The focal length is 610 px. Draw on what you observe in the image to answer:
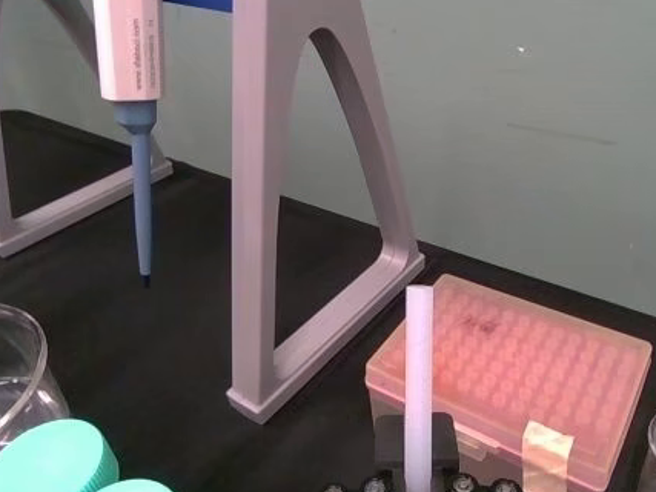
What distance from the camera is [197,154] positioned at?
1032 millimetres

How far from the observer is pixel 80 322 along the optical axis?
424mm

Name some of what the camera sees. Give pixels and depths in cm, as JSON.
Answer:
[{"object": "stirring rod", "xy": [420, 388], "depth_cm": 15.3}]

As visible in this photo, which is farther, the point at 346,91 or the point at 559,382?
the point at 346,91

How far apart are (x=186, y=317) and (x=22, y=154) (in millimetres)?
361

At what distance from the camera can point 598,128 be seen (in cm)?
60.2

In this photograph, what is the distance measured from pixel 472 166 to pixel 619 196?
17.5cm

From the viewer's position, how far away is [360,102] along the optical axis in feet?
1.061

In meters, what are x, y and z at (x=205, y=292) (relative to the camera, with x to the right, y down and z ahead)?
(-0.085, 0.032, 0.436)

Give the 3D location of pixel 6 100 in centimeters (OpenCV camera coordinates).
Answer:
(-70.6, -32.2, 137.2)

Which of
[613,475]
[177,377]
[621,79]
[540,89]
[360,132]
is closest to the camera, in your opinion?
[613,475]

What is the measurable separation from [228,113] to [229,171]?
0.109 metres

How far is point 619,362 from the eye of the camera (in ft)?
0.913

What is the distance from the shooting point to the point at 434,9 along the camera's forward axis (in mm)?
641

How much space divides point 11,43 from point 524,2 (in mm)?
1059

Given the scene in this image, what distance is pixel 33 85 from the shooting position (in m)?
1.268

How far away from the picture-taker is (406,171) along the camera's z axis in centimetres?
79.1

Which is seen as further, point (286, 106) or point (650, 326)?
point (650, 326)
